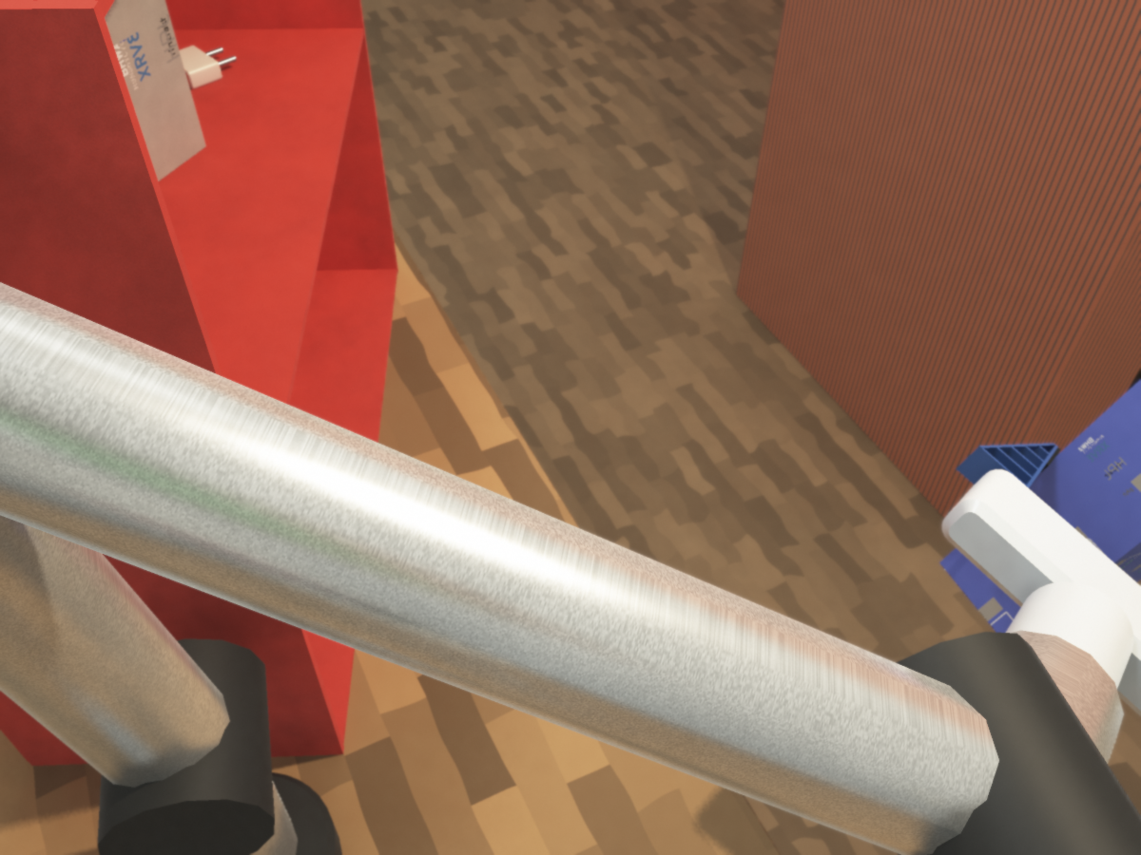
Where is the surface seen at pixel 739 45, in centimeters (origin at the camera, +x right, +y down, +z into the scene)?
(53.0, -120.3, 320.5)

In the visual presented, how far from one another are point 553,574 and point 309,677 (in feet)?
1.153

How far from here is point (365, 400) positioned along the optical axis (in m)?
0.886

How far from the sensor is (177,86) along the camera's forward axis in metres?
0.665

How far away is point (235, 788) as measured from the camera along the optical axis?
462 millimetres

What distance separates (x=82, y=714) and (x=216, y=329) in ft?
0.802

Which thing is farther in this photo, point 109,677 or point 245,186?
point 245,186

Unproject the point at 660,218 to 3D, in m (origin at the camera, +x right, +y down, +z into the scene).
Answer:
(0.226, -0.525, 2.565)

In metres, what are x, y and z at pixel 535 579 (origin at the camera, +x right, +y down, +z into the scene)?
(-0.010, 0.044, 0.293)

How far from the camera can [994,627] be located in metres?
0.611

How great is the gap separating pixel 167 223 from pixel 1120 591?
441mm

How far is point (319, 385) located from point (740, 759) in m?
0.662

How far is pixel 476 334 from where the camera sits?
2258mm

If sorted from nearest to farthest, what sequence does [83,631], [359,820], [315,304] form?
[83,631] < [359,820] < [315,304]

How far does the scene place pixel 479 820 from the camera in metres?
0.642

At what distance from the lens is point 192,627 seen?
55.3cm

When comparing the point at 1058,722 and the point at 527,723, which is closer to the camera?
the point at 1058,722

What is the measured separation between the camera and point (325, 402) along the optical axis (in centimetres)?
88.4

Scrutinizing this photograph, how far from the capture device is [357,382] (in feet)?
2.957

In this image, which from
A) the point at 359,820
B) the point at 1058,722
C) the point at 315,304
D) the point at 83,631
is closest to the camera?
the point at 1058,722

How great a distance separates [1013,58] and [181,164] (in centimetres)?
121.1

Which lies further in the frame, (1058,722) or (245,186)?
(245,186)

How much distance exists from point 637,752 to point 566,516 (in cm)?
49.1
